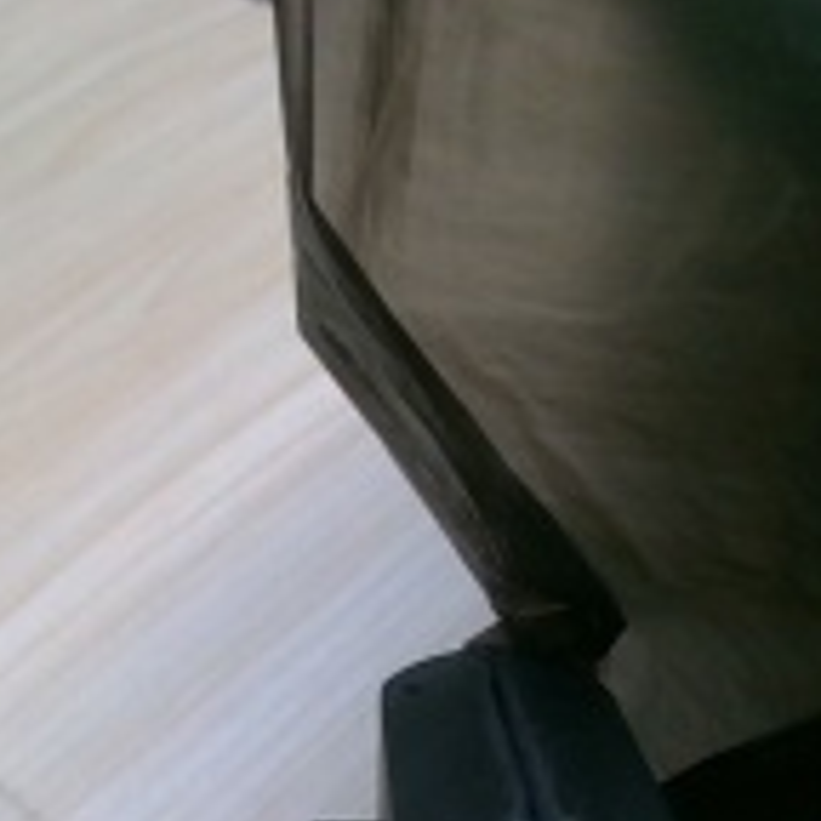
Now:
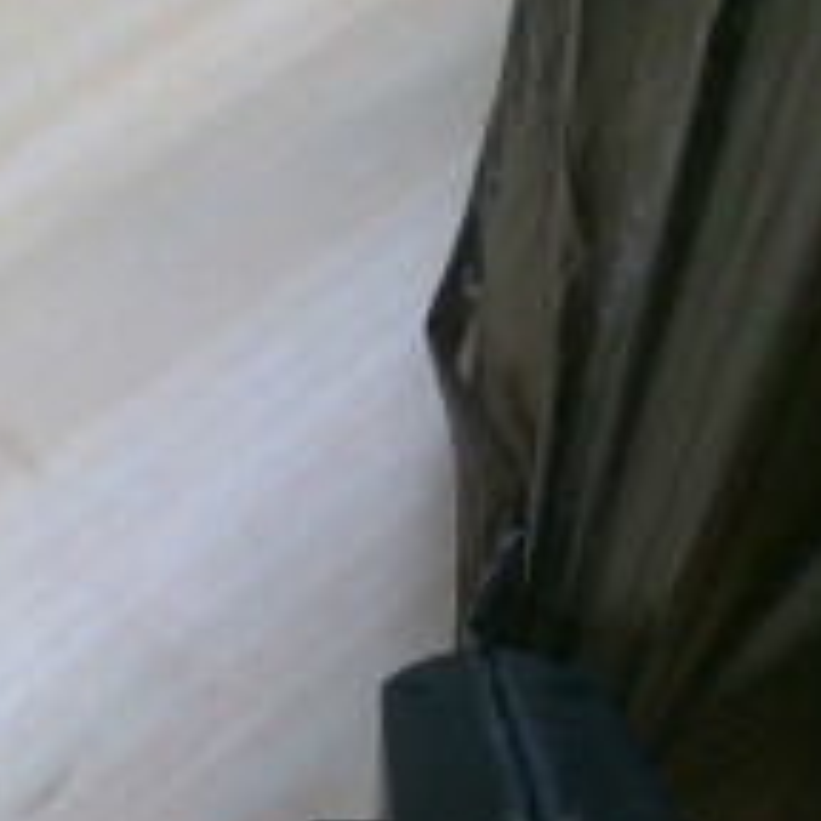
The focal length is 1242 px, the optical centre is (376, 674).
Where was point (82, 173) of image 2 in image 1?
[86, 606]
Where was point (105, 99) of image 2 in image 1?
[102, 548]
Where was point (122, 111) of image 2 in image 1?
[115, 556]
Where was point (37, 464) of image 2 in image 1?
out of view
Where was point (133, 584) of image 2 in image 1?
out of view
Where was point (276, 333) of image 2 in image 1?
[223, 722]
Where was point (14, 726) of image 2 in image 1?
out of view
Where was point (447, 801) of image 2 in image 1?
on the gripper
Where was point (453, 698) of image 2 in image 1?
on the gripper
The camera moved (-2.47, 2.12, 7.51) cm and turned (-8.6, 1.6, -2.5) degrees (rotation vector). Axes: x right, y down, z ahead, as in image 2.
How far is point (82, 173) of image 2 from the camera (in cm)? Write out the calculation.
In image 1: (86, 606)
Lens distortion: small
Corrected for the turn = (86, 606) rotated by (8.6, -1.6, 2.5) degrees = (50, 401)
Parallax in y = 401 − 173 = 228 px
Pixels from centre = 401 − 674 = -273 px
Depth = (focal length × move down − pixels from centre × move ahead) / parallax = (1242 × 2.12 − (-273) × 7.51) / 228 = (2633.04 − (-2050.23)) / 228 = 4683.27 / 228 = 20.5 cm
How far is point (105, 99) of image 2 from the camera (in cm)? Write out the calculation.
In image 1: (102, 548)
Lens distortion: small
Corrected for the turn = (102, 548) rotated by (8.6, -1.6, 2.5) degrees = (67, 341)
Parallax in y = 341 − 99 = 242 px
Pixels from centre = 341 − 674 = -333 px
Depth = (focal length × move down − pixels from centre × move ahead) / parallax = (1242 × 2.12 − (-333) × 7.51) / 242 = (2633.04 − (-2500.83)) / 242 = 5133.87 / 242 = 21.2 cm
